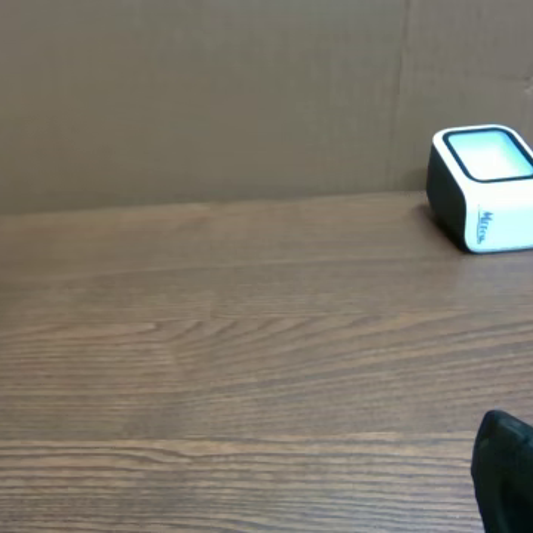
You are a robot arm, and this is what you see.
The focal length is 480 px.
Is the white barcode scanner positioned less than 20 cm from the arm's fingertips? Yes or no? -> no
